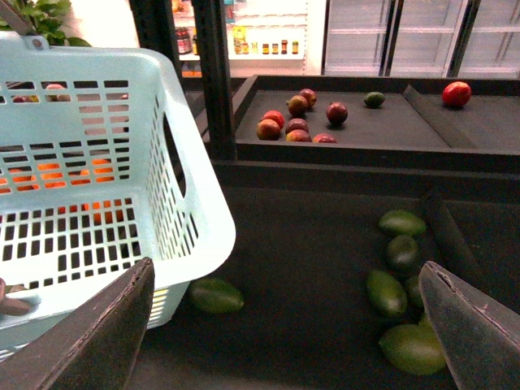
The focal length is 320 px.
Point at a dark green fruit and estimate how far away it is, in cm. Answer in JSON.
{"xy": [214, 296], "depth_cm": 53.3}
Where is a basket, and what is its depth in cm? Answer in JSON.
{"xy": [94, 202], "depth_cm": 43.8}
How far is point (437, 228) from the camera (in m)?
0.695
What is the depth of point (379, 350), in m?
0.485
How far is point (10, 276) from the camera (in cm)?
35.5
